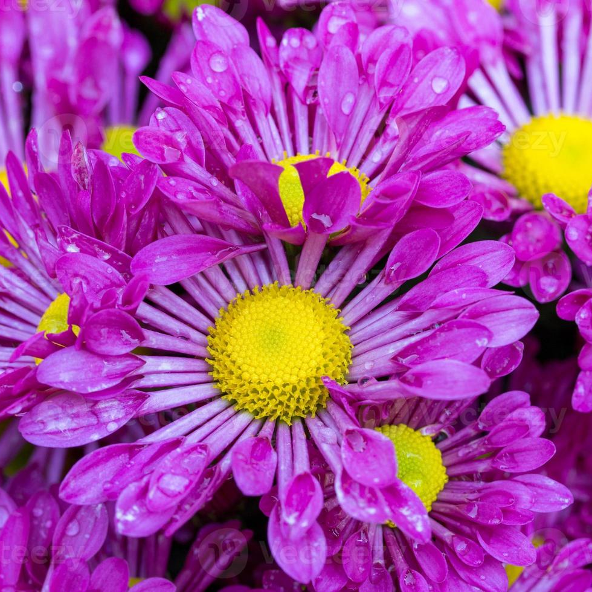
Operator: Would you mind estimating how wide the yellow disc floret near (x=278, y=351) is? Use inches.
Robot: 0.6 inches
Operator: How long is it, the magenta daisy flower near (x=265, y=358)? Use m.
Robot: 0.056 meters
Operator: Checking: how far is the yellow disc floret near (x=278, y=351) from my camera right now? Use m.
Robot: 0.137 meters
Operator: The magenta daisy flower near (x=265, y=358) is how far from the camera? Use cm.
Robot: 13.7 centimeters
